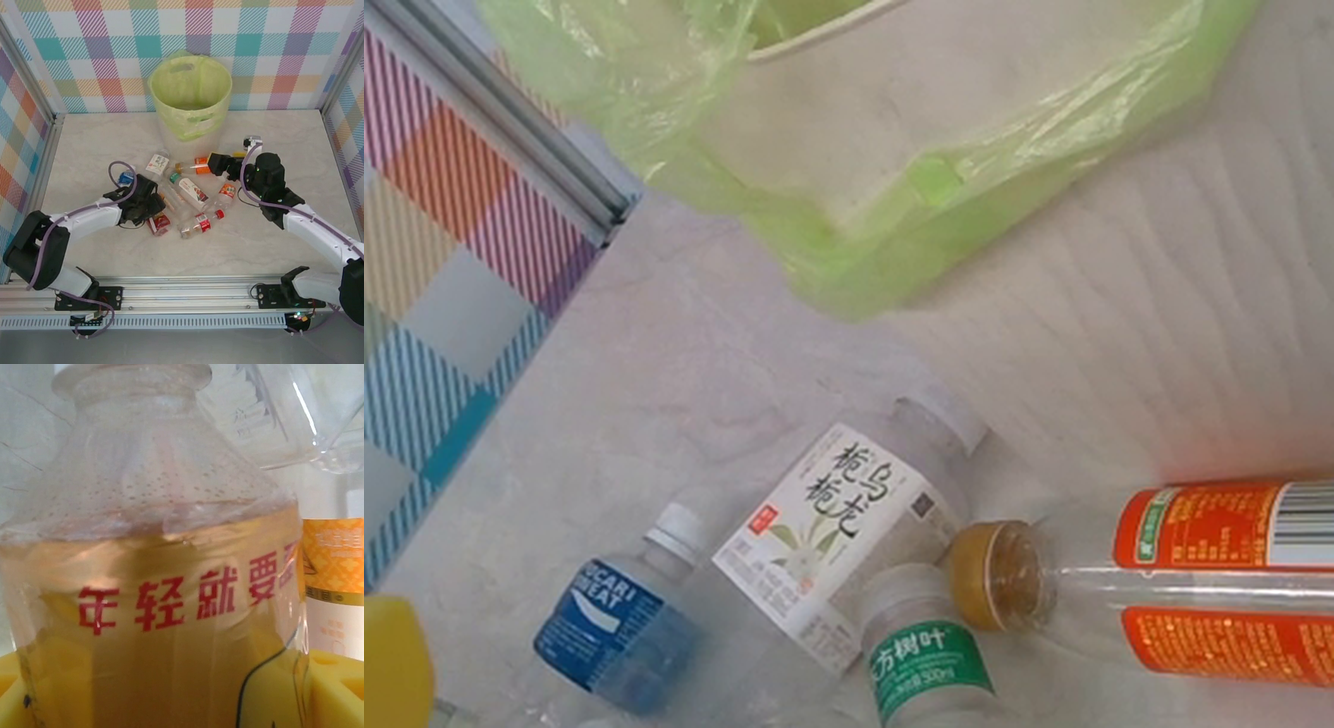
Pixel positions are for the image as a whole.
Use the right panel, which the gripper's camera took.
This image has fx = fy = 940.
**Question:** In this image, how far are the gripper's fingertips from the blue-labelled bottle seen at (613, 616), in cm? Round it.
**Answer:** The blue-labelled bottle seen at (613, 616) is 35 cm away.

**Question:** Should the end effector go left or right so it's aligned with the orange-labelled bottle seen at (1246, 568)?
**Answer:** Right, judging by the image.

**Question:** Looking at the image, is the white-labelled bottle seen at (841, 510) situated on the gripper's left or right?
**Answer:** Left, I think.

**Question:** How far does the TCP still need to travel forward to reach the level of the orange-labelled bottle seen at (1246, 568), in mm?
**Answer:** Roughly 134 mm.

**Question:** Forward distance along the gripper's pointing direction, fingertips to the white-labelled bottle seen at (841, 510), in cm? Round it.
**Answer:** Approx. 23 cm.

